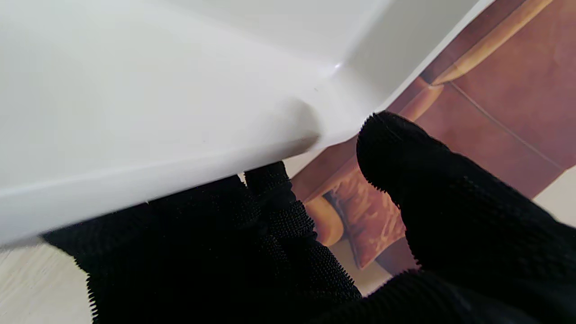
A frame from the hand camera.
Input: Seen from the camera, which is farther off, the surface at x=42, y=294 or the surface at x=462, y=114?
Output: surface at x=462, y=114
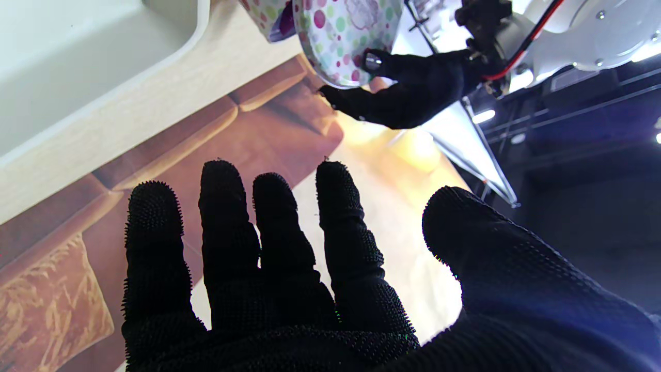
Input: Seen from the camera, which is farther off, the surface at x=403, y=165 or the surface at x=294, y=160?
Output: surface at x=403, y=165
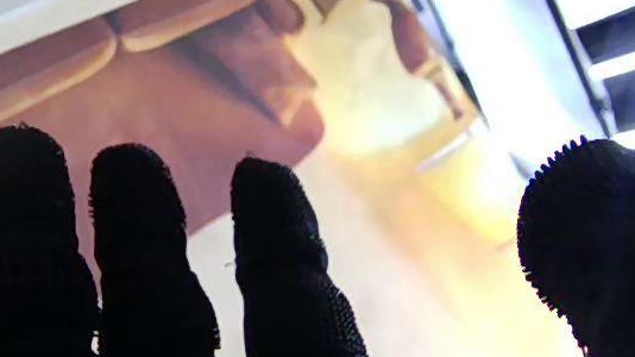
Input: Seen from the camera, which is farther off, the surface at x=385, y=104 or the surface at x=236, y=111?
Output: surface at x=385, y=104
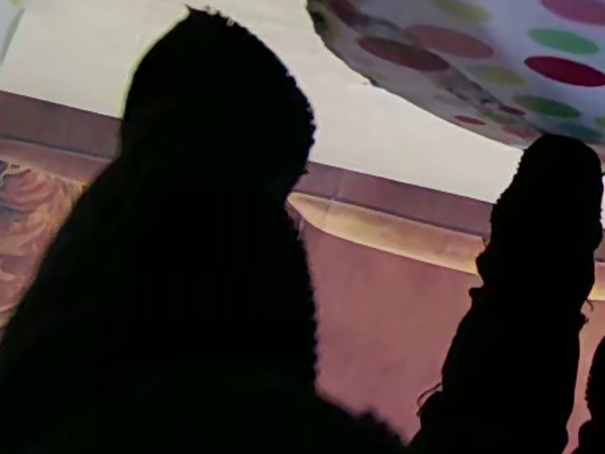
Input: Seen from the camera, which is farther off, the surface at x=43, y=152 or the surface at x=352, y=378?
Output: surface at x=43, y=152
